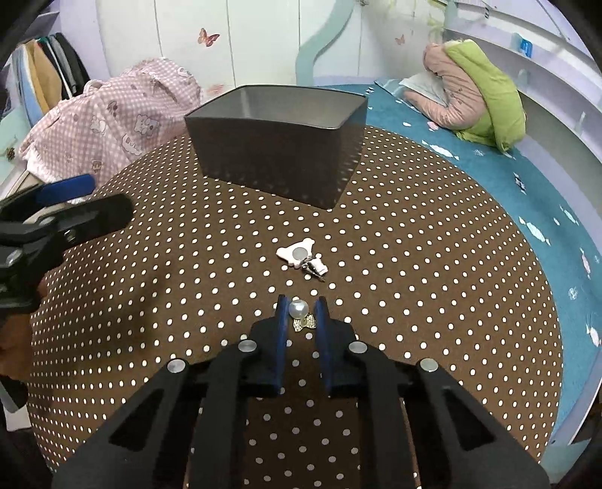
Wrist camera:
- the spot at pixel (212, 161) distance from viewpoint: 19.5 centimetres
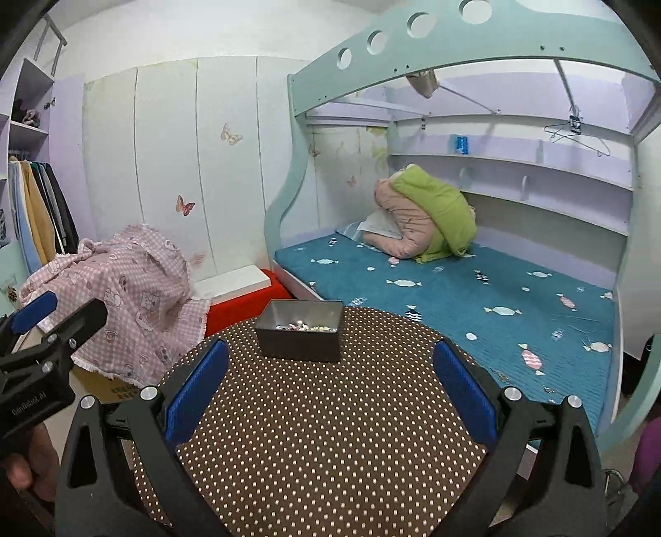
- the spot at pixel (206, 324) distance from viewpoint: 124.0 centimetres
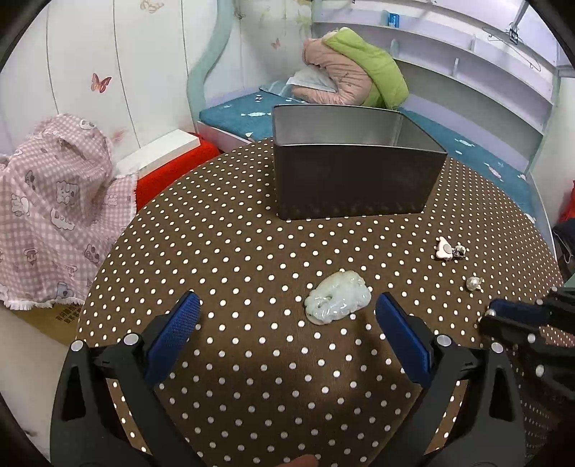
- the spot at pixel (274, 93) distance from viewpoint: 134.1 centimetres
